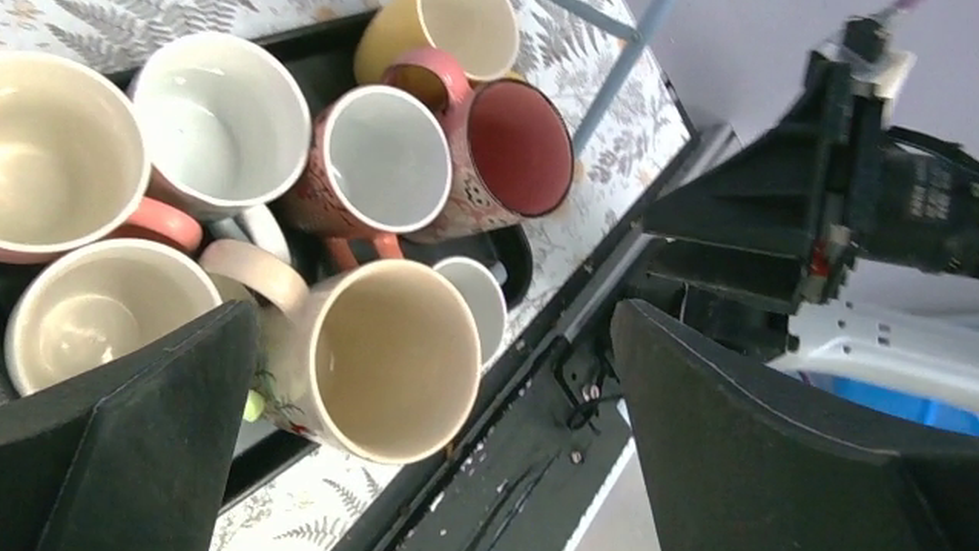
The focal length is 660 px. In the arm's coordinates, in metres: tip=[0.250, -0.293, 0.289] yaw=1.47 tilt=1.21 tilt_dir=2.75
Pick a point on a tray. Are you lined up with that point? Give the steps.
Tray: pixel (316, 46)
Going straight down, the gripper lands at: (144, 349)
Gap right in the picture ≈ 0.086 m
Gap up in the picture ≈ 0.206 m
Picture right, in the arm's axes = (cos(yaw), sin(yaw)) = (cos(1.47), sin(1.47)) = (0.101, 0.995)
Picture up, in the arm's axes = (-sin(yaw), cos(yaw)) = (-0.995, 0.101)
Move = gap right · picture right + gap up · picture up = 0.086 · (0.101, 0.995) + 0.206 · (-0.995, 0.101) = (-0.196, 0.106) m
New position = tip + move = (0.250, -0.293) + (-0.196, 0.106) = (0.054, -0.187) m
Length of the move = √((-0.196)² + 0.106²) = 0.223 m
Lined up (within 0.02 m)? 0.223 ≥ 0.02, so no
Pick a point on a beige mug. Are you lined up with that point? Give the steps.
Beige mug: pixel (370, 346)
Going straight down, the gripper lands at: (144, 349)
Gap right in the picture ≈ 0.096 m
Gap up in the picture ≈ 0.002 m
Picture right, in the arm's axes = (cos(yaw), sin(yaw)) = (cos(1.47), sin(1.47)) = (0.101, 0.995)
Picture up, in the arm's axes = (-sin(yaw), cos(yaw)) = (-0.995, 0.101)
Move = gap right · picture right + gap up · picture up = 0.096 · (0.101, 0.995) + 0.002 · (-0.995, 0.101) = (0.008, 0.096) m
New position = tip + move = (0.250, -0.293) + (0.008, 0.096) = (0.258, -0.197) m
Length of the move = √(0.008² + 0.096²) = 0.096 m
Lined up (within 0.02 m)? 0.096 ≥ 0.02, so no
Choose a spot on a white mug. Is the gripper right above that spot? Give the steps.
White mug: pixel (221, 106)
Going straight down, the gripper lands at: (144, 349)
Gap right in the picture ≈ 0.022 m
Gap up in the picture ≈ 0.141 m
Picture right, in the arm's axes = (cos(yaw), sin(yaw)) = (cos(1.47), sin(1.47)) = (0.101, 0.995)
Picture up, in the arm's axes = (-sin(yaw), cos(yaw)) = (-0.995, 0.101)
Move = gap right · picture right + gap up · picture up = 0.022 · (0.101, 0.995) + 0.141 · (-0.995, 0.101) = (-0.138, 0.036) m
New position = tip + move = (0.250, -0.293) + (-0.138, 0.036) = (0.112, -0.257) m
Length of the move = √((-0.138)² + 0.036²) = 0.143 m
Lined up (within 0.02 m)? 0.143 ≥ 0.02, so no
